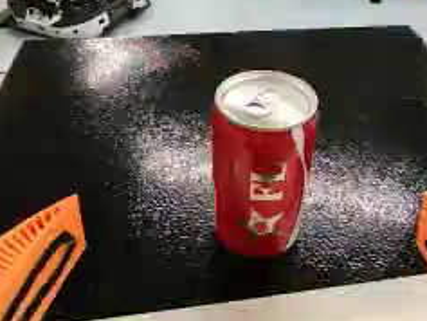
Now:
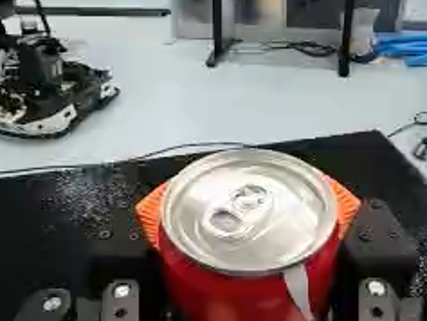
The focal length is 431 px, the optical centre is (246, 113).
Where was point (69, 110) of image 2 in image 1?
[103, 18]
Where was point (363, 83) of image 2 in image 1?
[394, 11]
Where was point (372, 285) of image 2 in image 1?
moved
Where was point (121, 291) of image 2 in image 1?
moved
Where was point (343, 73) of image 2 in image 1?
out of view
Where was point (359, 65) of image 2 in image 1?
out of view
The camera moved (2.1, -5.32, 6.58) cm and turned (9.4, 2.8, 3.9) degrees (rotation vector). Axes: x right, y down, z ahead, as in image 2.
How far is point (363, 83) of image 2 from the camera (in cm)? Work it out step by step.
In image 1: (394, 11)
Lens distortion: small
With the camera's turn undone = (394, 11) rotated by (-9.4, -2.8, -3.9) degrees = (363, 76)
Shift in y = 76 - 83 = -7 px, too small to triangulate
Depth by eye ≈ 269.6 cm
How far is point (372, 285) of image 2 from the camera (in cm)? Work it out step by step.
In image 1: it moved, so can't triangulate
Depth by eye ≈ 12.7 cm
